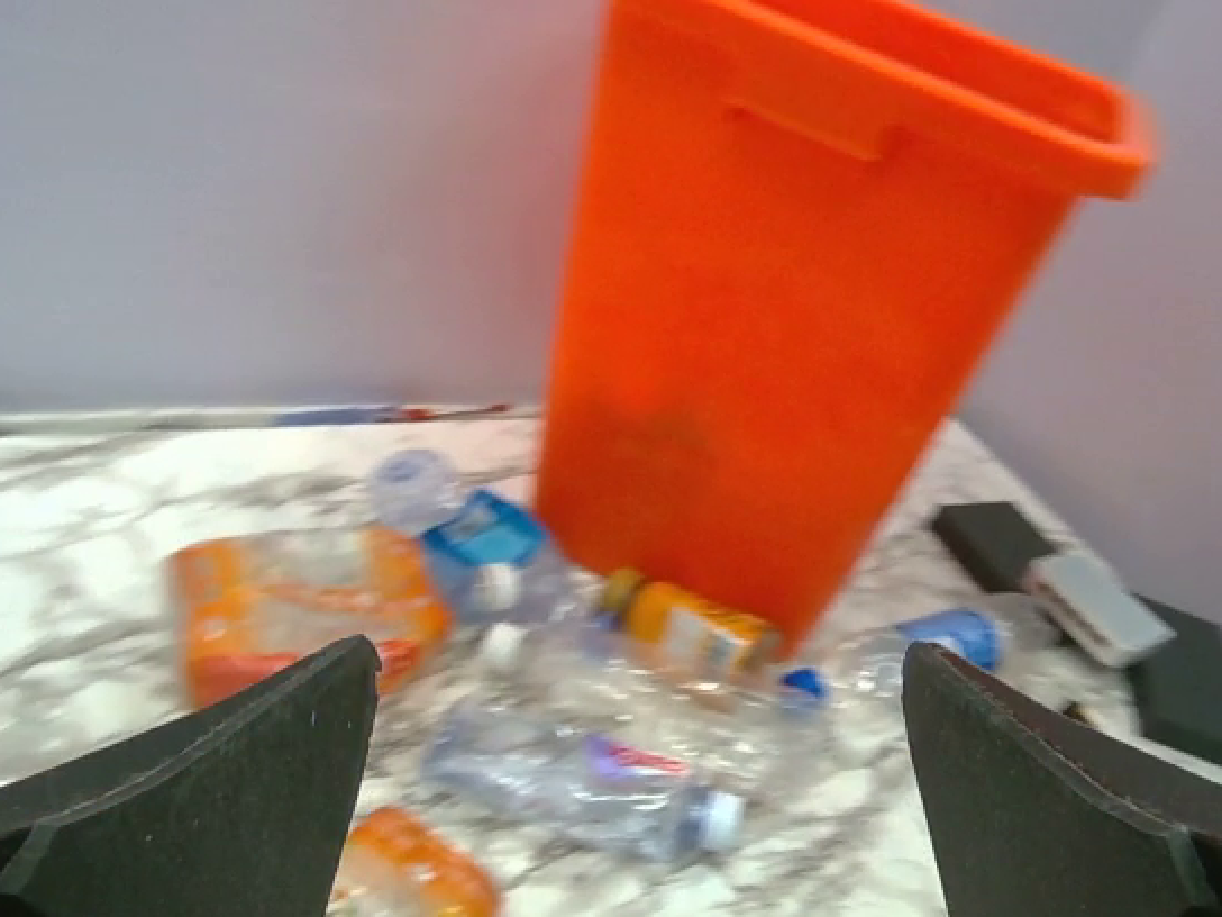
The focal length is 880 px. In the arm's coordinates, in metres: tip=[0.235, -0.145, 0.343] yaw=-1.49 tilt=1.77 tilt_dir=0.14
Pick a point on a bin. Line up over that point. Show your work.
Bin: pixel (830, 185)
Spot straight below the gripper: below the picture
Offset right in the picture: about 0.082 m
Offset up in the picture: about 0.343 m
Picture right, in the arm's axes = (cos(yaw), sin(yaw)) = (cos(-1.49), sin(-1.49)) = (0.081, -0.997)
Picture up, in the arm's axes = (-sin(yaw), cos(yaw)) = (0.997, 0.081)
Move = offset right * picture right + offset up * picture up = 0.082 * (0.081, -0.997) + 0.343 * (0.997, 0.081) = (0.349, -0.054) m
Target = tip + move = (0.235, -0.145) + (0.349, -0.054) = (0.584, -0.199) m
Distance to move = sqrt(0.349^2 + (-0.054)^2) = 0.353 m
Lined up before the move (within 0.02 m)? 0.353 >= 0.02, so no
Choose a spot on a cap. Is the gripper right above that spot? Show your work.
Cap: pixel (724, 807)
Spot straight below the gripper: below the picture
Offset right in the picture: about 0.111 m
Offset up in the picture: about 0.186 m
Picture right, in the arm's axes = (cos(yaw), sin(yaw)) = (cos(-1.49), sin(-1.49)) = (0.081, -0.997)
Picture up, in the arm's axes = (-sin(yaw), cos(yaw)) = (0.997, 0.081)
Move = offset right * picture right + offset up * picture up = 0.111 * (0.081, -0.997) + 0.186 * (0.997, 0.081) = (0.194, -0.096) m
Target = tip + move = (0.235, -0.145) + (0.194, -0.096) = (0.429, -0.241) m
Distance to move = sqrt(0.194^2 + (-0.096)^2) = 0.216 m
Lined up (within 0.02 m)? 0.216 >= 0.02, so no
